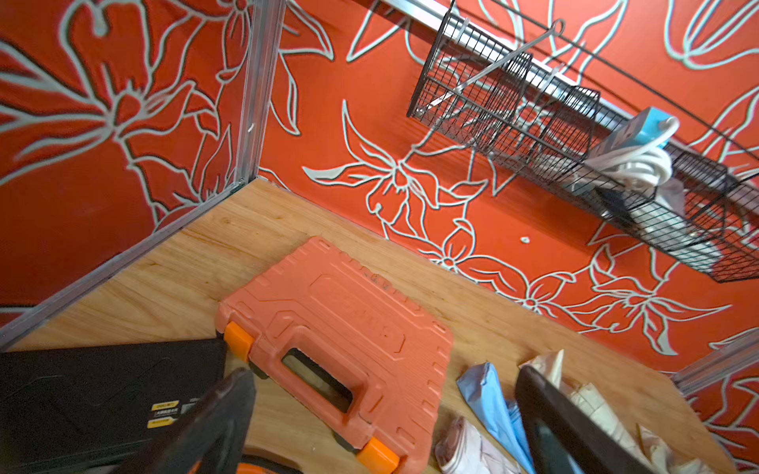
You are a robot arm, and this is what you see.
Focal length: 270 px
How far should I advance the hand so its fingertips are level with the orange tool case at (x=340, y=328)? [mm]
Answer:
roughly 176 mm
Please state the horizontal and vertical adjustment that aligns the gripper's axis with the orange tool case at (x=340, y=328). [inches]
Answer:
left by 2.1 in and down by 6.3 in
